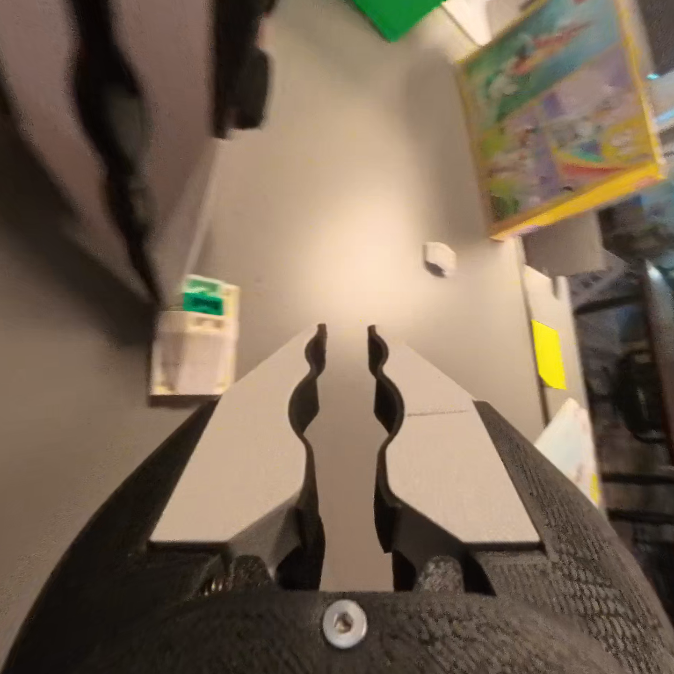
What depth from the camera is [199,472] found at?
76mm

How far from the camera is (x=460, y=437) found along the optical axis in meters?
0.083

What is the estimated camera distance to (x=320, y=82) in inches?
10.26

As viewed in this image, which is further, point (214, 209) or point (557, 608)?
point (214, 209)

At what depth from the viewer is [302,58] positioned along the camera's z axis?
0.832ft

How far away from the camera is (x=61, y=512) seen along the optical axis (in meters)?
0.122

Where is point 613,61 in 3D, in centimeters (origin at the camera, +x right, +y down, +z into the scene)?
(23.1, -22.8, 32.3)

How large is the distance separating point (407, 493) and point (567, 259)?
55.5cm

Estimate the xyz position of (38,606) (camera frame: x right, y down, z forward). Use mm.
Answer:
(-44, 40, 55)

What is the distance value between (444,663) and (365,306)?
0.211 m

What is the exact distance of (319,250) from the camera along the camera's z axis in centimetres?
22.8

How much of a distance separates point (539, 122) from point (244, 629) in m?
0.446

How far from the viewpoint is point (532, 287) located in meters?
0.463

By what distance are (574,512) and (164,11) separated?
15.4 cm

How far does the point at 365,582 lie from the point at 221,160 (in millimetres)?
233

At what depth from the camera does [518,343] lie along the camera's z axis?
401 mm

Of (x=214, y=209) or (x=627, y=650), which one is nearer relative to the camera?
(x=627, y=650)

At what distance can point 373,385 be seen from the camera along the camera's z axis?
23.4 cm

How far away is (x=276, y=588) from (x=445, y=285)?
0.965 ft

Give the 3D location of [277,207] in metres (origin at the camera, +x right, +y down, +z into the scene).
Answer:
(-0.032, -0.070, 0.213)
